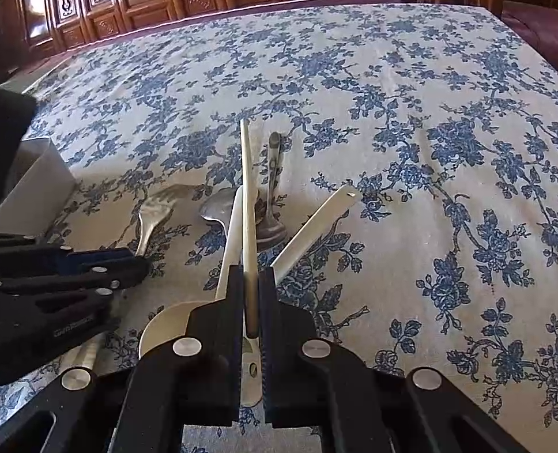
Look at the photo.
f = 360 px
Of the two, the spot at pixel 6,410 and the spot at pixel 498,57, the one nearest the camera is the spot at pixel 6,410.
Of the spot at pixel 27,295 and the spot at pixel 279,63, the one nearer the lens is the spot at pixel 27,295.
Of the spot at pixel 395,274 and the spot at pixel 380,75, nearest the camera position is the spot at pixel 395,274.
